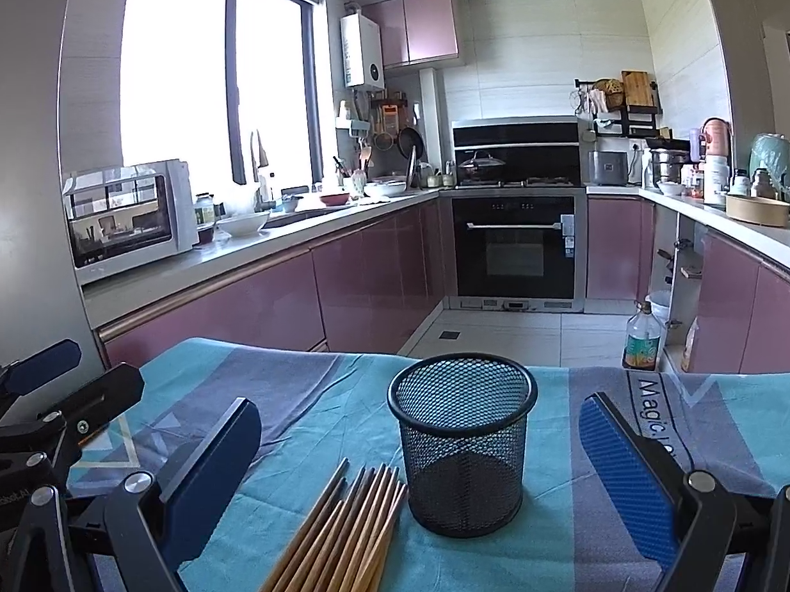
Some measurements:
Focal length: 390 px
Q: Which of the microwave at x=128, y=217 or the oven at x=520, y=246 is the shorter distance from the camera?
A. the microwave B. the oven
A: A
